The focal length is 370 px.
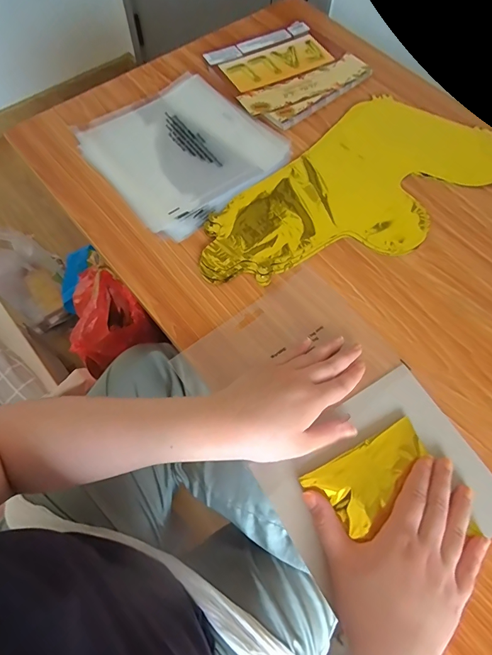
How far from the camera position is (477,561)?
1.021 ft

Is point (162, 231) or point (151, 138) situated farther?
point (151, 138)

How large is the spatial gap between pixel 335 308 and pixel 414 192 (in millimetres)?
204

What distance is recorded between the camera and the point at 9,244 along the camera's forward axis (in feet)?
4.130

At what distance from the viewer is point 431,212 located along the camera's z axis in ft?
1.533

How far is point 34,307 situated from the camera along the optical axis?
115.8cm

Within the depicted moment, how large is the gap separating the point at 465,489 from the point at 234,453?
21.3 cm

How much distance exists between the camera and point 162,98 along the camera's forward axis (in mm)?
527

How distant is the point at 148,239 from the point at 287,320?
19.2 cm

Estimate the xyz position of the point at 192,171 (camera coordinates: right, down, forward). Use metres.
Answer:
(-0.069, -0.201, 0.482)

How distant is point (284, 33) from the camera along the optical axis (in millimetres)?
598

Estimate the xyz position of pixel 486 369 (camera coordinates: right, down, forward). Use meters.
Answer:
(0.254, 0.044, 0.395)

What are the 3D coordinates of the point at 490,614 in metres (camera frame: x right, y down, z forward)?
(0.202, 0.237, 0.309)

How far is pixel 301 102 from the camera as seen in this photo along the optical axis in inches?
20.88

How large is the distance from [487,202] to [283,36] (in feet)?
1.339

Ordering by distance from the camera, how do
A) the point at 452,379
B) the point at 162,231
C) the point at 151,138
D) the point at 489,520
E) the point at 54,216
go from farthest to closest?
1. the point at 54,216
2. the point at 151,138
3. the point at 162,231
4. the point at 452,379
5. the point at 489,520

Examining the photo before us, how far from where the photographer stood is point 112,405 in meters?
0.348

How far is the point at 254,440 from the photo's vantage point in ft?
1.065

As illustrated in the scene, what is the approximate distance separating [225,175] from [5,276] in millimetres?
925

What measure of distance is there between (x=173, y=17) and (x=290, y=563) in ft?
5.652

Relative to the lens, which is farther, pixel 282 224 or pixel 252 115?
pixel 252 115

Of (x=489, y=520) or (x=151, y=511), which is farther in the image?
(x=151, y=511)

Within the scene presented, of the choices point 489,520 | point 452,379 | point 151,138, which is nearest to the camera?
point 489,520
